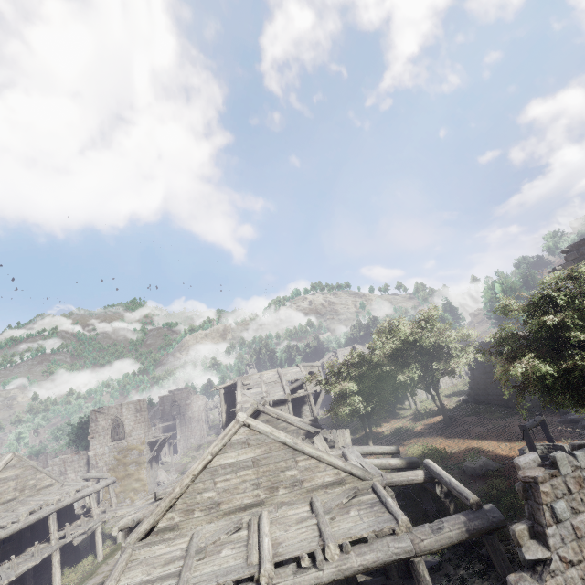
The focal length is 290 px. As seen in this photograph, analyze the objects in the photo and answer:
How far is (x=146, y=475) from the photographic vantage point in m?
34.4

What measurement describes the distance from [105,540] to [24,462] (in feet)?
36.3

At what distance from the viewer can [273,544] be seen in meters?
8.74

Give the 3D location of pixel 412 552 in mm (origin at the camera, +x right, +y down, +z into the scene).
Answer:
(3381, 7314, 8227)

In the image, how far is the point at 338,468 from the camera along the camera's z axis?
10820 mm

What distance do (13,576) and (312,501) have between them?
1804 centimetres

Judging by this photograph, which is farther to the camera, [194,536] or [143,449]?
[143,449]

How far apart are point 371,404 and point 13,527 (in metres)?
23.9

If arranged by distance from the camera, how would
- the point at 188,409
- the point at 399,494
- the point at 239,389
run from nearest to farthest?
the point at 399,494 < the point at 239,389 < the point at 188,409

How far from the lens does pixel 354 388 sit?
22.3 metres

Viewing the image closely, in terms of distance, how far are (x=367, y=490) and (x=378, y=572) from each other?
112 inches

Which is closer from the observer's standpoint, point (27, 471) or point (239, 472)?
point (239, 472)

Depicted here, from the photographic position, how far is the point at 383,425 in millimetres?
30125

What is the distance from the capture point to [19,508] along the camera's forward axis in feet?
61.3

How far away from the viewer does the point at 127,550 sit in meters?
9.39

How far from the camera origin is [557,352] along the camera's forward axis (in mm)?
9836

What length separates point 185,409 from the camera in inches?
2317

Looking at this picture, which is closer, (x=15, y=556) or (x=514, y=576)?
(x=514, y=576)

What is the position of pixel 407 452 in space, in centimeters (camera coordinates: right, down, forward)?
(758, 1054, 1933)

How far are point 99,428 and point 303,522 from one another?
119 ft

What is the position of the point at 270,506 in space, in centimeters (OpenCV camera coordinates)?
(-78, 744, 1016)

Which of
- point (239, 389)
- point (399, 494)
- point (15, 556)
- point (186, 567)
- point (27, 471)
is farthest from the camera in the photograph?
point (239, 389)

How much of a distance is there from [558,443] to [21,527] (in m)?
29.2
